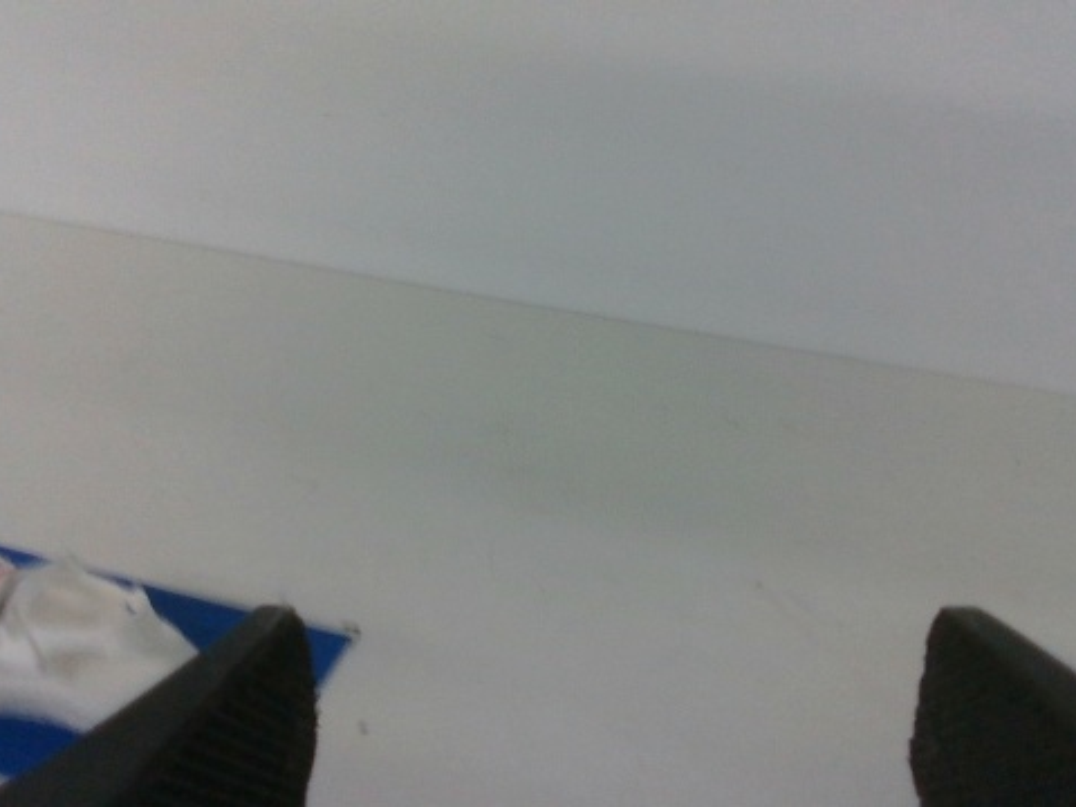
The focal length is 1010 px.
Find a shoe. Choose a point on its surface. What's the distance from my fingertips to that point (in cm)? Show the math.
Where the fingertips would meet: pixel (614, 682), depth ≈ 11.9 cm
Shoe: pixel (36, 642), depth ≈ 36.2 cm
Forward = object depth - fingertip depth = 36.2 - 11.9 = 24.3 cm
Right of the fingertips ≈ -19.1 cm
Down from the fingertips ≈ 5.1 cm
Total distance = √(forward² + right² + down²) = √(24.3² + (-19.1)² + 5.1²) = 31.3 cm
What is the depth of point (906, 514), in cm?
51.1
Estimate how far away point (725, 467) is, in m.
0.54
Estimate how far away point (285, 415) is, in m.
0.58
